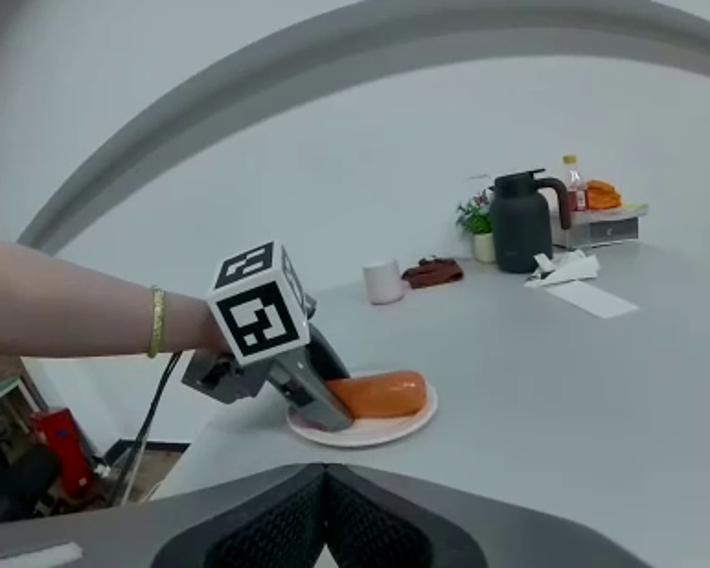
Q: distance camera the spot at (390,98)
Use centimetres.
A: 73.4 cm
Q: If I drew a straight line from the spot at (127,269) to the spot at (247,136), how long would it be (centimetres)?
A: 75.0 cm
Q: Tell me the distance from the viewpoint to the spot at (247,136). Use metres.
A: 0.792 m
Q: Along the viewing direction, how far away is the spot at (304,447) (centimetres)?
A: 26.0 cm
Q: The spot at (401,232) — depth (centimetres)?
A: 83.4 cm
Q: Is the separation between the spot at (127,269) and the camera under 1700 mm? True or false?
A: true
